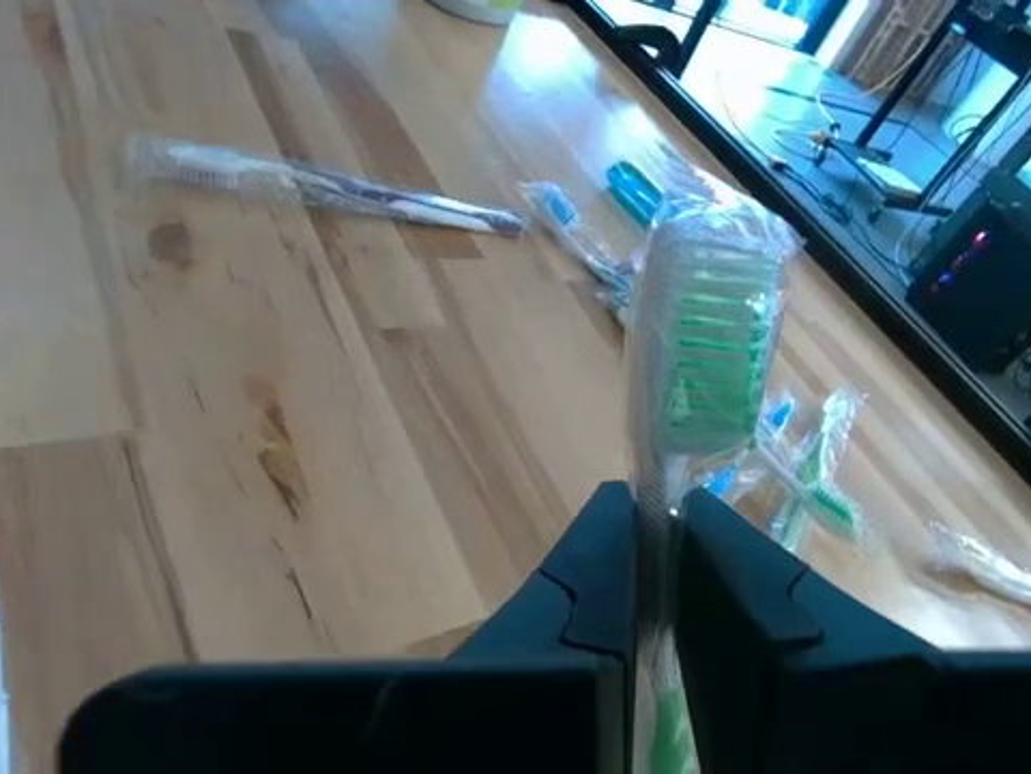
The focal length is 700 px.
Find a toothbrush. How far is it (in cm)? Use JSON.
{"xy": [183, 162], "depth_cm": 32.4}
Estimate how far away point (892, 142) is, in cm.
405.9
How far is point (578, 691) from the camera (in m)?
0.034
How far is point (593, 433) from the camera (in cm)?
33.1
